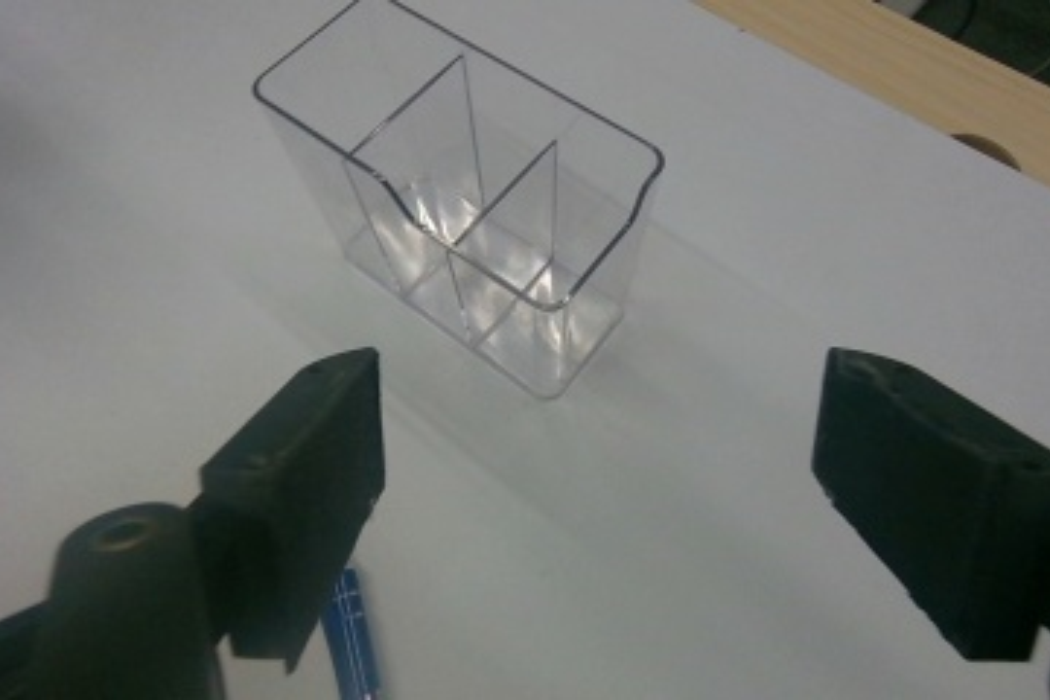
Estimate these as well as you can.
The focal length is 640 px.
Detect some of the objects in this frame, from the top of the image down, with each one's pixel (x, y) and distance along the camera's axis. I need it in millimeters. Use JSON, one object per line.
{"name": "clear plastic organizer", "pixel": [506, 211], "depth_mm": 227}
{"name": "blue pen", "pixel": [342, 622], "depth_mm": 231}

